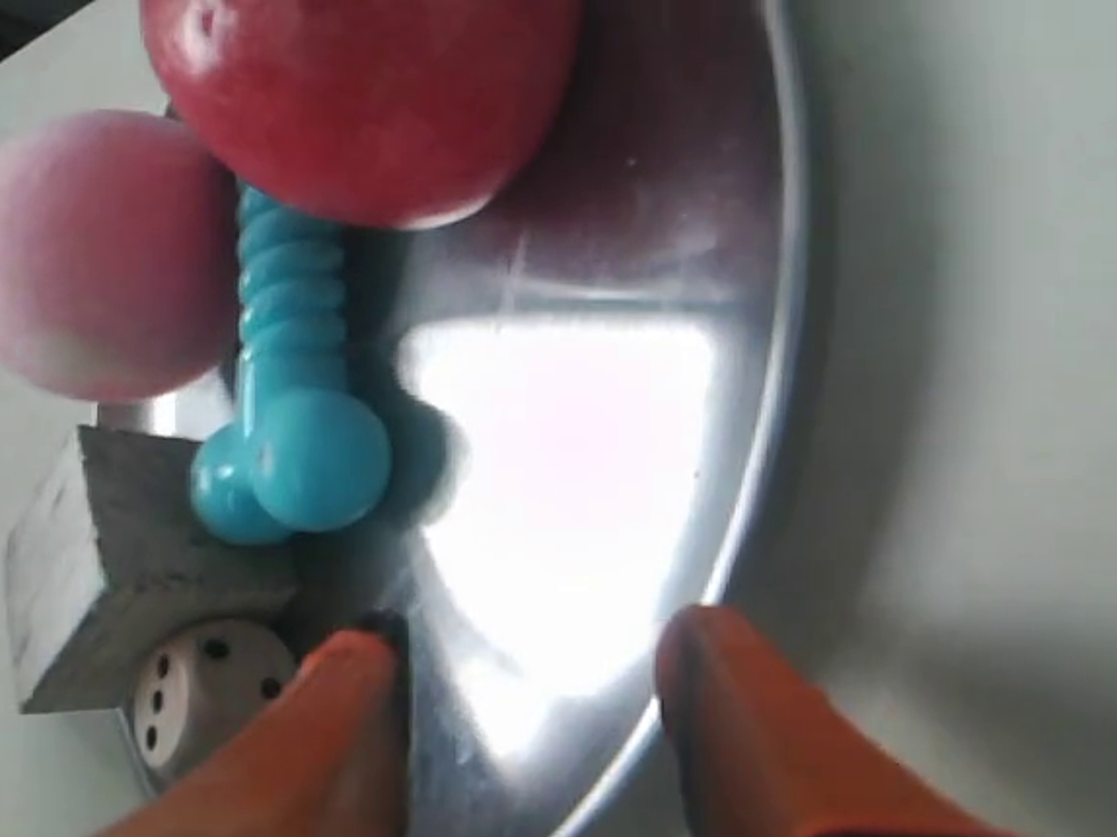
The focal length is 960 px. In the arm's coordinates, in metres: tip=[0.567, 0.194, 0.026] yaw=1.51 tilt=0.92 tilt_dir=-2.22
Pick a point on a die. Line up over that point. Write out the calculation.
Die: at (209, 680)
Spot straight below the gripper: (735, 657)
Offset right in the picture ~ -0.132 m
Offset up in the picture ~ -0.018 m
Picture right, in the arm's axes = (cos(yaw), sin(yaw)) = (cos(1.51), sin(1.51)) = (0.061, 0.998)
Picture up, in the arm's axes = (-sin(yaw), cos(yaw)) = (-0.998, 0.061)
Move = offset right * picture right + offset up * picture up = -0.132 * (0.061, 0.998) + (-0.018) * (-0.998, 0.061) = (0.010, -0.133) m
New position = tip + move = (0.567, 0.194) + (0.010, -0.133) = (0.577, 0.061) m
Length of the move = sqrt(0.010**2 + (-0.133)**2) = 0.133 m
Lined up before moving (within 0.02 m)? 0.133 >= 0.02, so no
